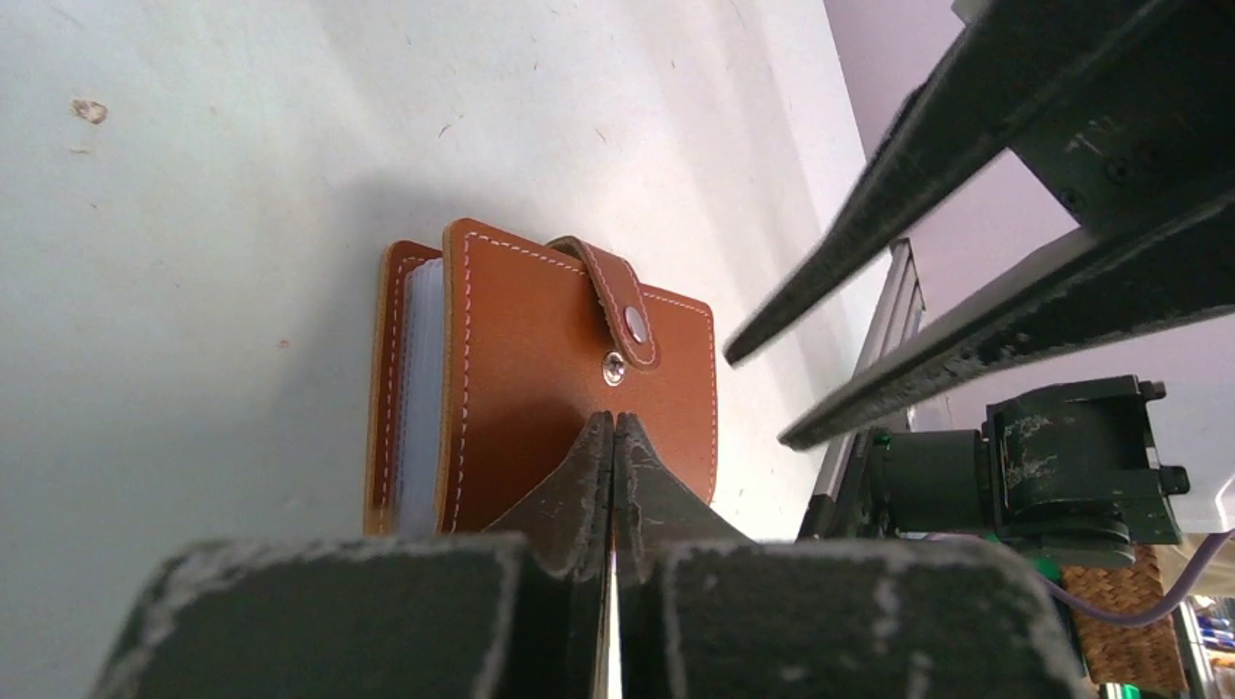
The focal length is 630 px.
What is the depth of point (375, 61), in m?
0.145
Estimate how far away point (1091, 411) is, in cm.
32.2
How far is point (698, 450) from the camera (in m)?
0.186
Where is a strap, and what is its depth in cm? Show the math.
Location: (619, 291)
Opposite edges: (578, 239), (659, 359)
Size in pixels = sqrt((659 - 578)**2 + (359 - 239)**2) = 145 px
Physical size ~ 3.7 cm
Depth = focal length * physical size / size in pixels = 630 * 3.7 / 145 = 16.1 cm
